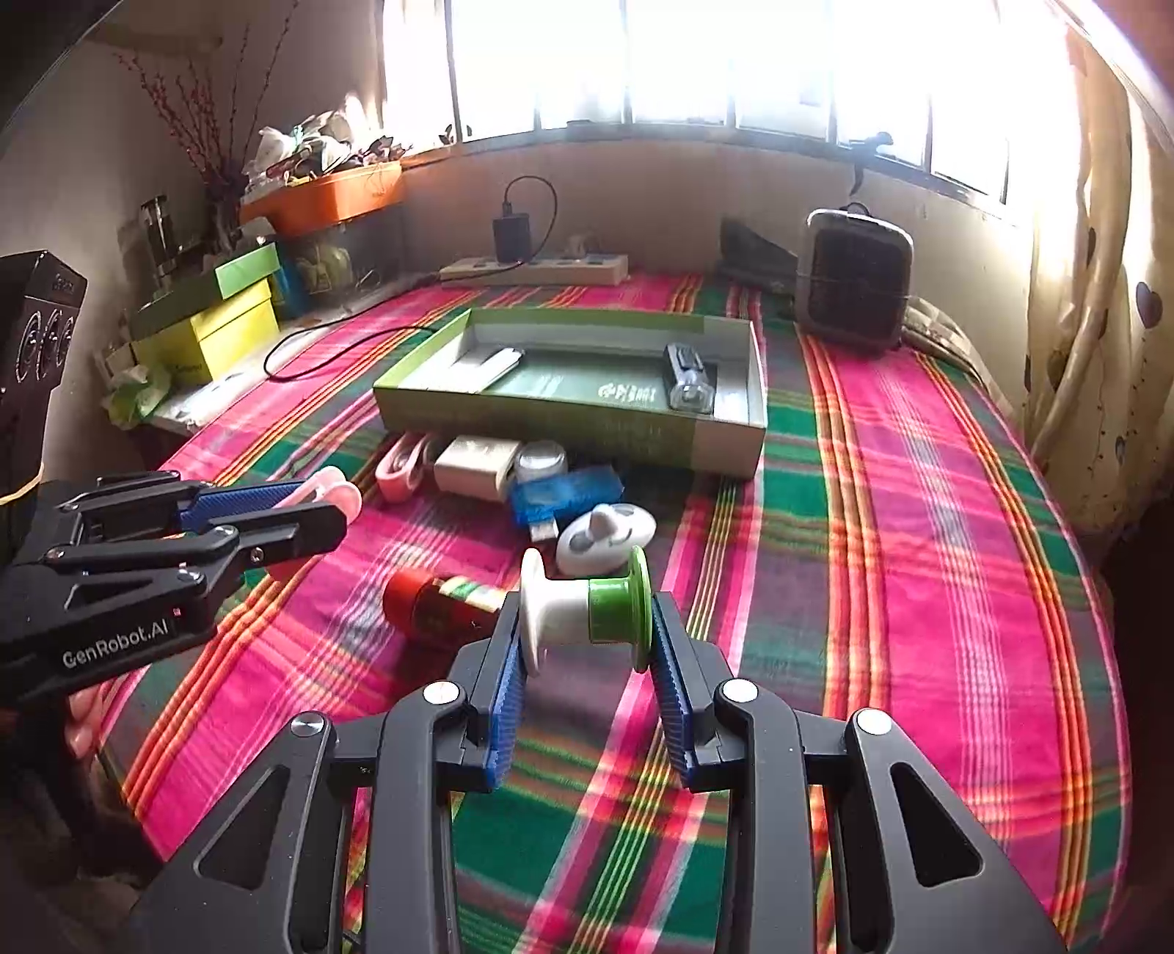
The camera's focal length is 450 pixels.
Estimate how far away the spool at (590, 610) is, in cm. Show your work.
Physical span ≈ 3.1 cm
Opposite edges: (519, 612), (651, 609)
Span in the image = √((651 − 519)² + (612 − 609)²) = 132 px
Distance = focal length × physical span / span in the image = 450 × 3.1 / 132 = 10.6 cm
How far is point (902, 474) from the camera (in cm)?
23.1
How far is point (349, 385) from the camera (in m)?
0.357
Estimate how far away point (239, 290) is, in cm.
41.3
